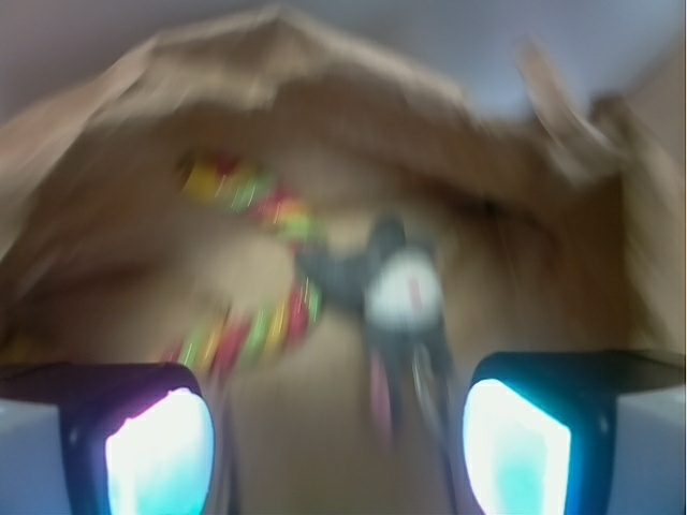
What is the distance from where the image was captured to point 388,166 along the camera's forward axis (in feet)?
0.524

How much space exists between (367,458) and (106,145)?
160 millimetres

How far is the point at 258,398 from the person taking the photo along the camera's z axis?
0.162 metres

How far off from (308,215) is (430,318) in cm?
7.7

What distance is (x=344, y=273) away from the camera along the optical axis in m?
0.169

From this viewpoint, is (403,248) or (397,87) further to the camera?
(403,248)

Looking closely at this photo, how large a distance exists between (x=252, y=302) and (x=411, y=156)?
96 mm

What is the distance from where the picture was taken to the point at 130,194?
0.128 m

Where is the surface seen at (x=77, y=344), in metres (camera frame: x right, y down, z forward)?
(-0.114, 0.038, 0.155)

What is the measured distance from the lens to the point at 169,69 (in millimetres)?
94

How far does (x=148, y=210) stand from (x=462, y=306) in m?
0.148

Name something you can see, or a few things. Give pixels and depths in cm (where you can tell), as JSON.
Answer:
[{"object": "paper bag", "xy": [268, 129], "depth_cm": 12.6}, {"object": "rope", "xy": [258, 322]}]

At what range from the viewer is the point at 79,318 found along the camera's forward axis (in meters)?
0.157

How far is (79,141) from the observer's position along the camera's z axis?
3.38 inches

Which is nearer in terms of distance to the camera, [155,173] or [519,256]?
[155,173]

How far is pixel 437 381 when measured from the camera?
16.6 cm

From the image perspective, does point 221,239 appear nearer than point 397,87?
No

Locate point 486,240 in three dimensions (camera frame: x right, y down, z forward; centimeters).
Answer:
(8.0, -1.1, 17.5)
